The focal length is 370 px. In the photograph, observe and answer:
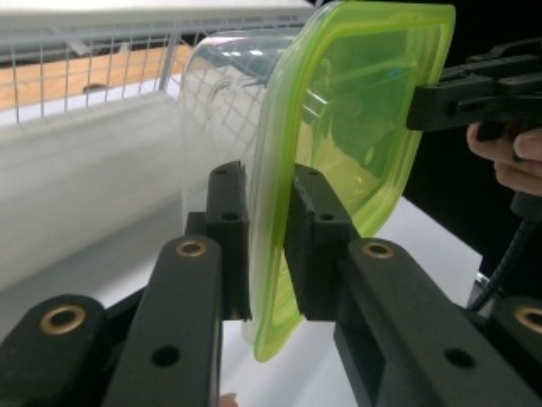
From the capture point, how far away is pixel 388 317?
2.33 inches

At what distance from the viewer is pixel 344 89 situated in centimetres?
17.4

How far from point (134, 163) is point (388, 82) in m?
0.270

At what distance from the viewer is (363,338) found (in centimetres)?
7.5

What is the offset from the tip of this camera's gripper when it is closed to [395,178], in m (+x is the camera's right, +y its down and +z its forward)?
(0.078, -0.010, 0.118)

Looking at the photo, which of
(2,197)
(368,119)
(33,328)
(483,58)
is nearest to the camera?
(33,328)

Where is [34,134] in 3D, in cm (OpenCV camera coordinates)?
(-23.1, -6.7, 33.9)

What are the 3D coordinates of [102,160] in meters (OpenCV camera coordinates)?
(-0.168, -0.043, 0.353)

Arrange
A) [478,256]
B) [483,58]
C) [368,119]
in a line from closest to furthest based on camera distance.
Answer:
[368,119] → [483,58] → [478,256]

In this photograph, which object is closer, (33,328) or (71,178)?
(33,328)

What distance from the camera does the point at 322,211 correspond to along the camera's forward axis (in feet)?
0.281

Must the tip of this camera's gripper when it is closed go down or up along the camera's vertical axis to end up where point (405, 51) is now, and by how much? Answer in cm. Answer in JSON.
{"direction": "up", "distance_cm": 6.8}

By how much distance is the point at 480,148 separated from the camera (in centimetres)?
26.2

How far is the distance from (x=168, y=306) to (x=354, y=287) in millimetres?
36

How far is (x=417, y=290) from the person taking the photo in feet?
0.216

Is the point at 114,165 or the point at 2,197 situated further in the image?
the point at 114,165

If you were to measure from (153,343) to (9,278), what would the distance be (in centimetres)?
26.4

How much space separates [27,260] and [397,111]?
0.896 feet

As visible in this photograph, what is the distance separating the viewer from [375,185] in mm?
221

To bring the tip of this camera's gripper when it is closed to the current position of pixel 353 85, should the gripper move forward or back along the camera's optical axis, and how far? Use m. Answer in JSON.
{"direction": "forward", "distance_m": 0.068}

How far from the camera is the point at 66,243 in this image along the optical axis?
0.283 meters

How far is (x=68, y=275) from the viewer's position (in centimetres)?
27.9

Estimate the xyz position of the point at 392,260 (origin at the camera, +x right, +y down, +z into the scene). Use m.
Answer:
(0.024, 0.011, 0.075)

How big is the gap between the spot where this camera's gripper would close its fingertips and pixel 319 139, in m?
0.081

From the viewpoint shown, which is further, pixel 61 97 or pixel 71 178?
pixel 61 97
